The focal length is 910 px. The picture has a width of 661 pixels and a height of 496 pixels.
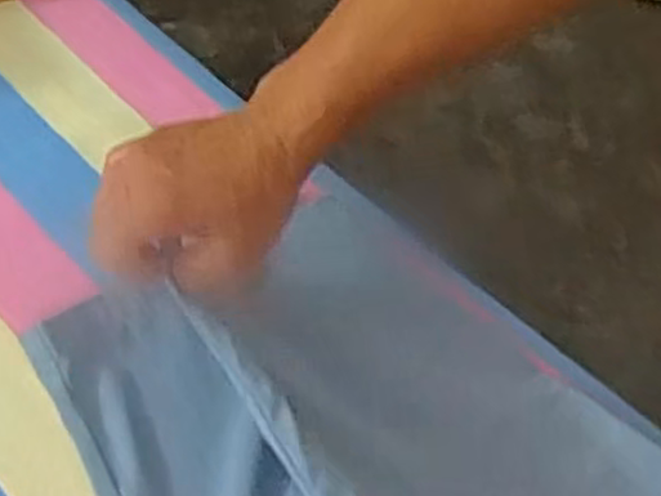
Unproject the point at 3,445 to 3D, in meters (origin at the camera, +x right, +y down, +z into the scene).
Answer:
(-0.170, 0.102, 0.464)

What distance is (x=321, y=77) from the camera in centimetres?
40.6

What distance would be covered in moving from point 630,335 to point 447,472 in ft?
2.547

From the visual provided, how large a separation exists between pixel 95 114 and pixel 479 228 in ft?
2.456

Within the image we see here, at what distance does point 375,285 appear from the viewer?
1.815 feet

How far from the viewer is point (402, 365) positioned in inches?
20.70

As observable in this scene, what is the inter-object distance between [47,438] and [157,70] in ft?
0.955

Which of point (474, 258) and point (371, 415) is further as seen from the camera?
point (474, 258)

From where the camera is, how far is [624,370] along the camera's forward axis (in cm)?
116.0

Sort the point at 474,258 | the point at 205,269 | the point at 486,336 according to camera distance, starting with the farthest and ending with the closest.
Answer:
1. the point at 474,258
2. the point at 486,336
3. the point at 205,269

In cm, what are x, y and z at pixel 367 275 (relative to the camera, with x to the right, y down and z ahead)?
(2.2, 1.6, 55.6)

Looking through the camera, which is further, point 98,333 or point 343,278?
point 343,278

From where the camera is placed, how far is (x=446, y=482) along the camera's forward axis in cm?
47.7

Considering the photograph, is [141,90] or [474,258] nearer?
[141,90]

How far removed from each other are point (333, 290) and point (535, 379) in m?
0.123

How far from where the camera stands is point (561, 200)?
1.304 m

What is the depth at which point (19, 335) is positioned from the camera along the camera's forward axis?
50.0cm

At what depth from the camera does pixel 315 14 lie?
1.557 metres

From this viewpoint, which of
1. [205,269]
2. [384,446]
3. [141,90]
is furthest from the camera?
[141,90]

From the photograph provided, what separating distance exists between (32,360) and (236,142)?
0.580 ft

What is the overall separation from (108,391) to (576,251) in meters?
0.909

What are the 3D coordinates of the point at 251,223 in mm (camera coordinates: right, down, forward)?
(-36, -11, 417)

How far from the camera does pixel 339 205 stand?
0.577 metres
